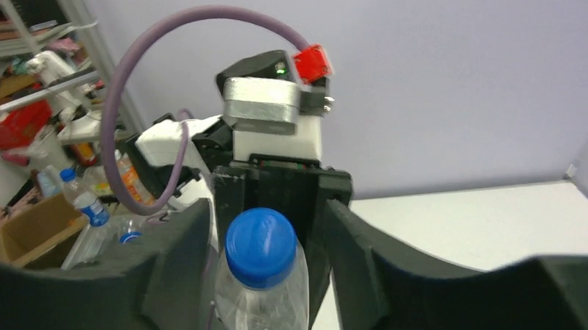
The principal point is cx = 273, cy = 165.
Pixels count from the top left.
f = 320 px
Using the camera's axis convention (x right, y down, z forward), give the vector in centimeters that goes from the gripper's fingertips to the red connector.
(2.6, -7.3, 3.1)
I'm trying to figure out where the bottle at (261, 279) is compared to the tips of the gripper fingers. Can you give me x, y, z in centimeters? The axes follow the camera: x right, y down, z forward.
(-0.2, 2.6, -2.4)
